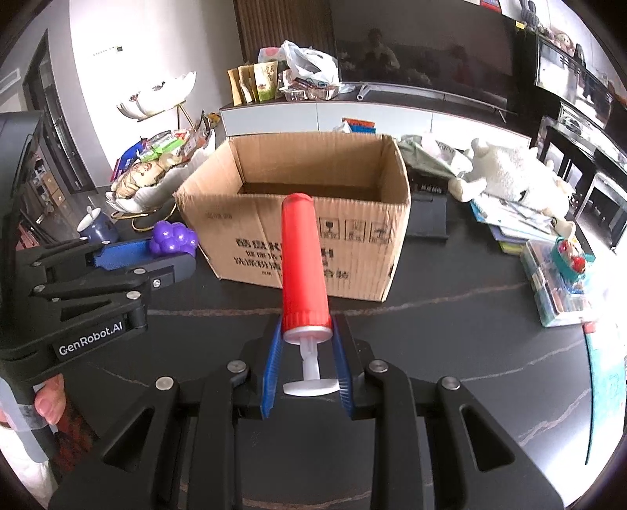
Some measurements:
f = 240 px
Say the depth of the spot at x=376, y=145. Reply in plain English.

About 27.1cm from the camera.

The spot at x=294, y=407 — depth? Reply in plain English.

I'd say 21.4cm.

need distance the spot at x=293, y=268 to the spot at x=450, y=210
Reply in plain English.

I'd say 38.5cm.

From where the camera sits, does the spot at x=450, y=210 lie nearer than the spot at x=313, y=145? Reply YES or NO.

NO

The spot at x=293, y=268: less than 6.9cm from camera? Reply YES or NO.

NO

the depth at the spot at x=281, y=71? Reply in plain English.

About 122.1cm from the camera.

